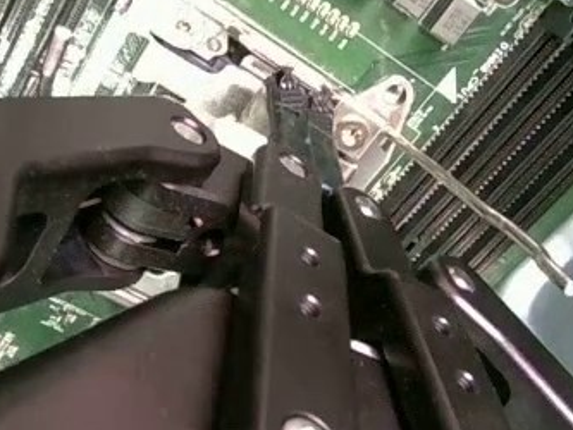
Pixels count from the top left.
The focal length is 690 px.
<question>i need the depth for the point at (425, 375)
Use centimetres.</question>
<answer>The point at (425, 375) sits about 9.0 cm away.</answer>
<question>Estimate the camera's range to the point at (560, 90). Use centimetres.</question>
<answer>The point at (560, 90) sits about 17.0 cm away.</answer>
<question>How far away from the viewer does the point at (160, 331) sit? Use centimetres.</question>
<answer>Its depth is about 8.1 cm.</answer>
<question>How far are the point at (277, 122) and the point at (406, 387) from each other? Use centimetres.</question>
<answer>Close to 7.0 cm.</answer>
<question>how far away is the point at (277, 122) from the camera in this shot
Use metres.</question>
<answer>Depth: 0.144 m.</answer>
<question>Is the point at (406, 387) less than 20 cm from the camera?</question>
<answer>Yes</answer>
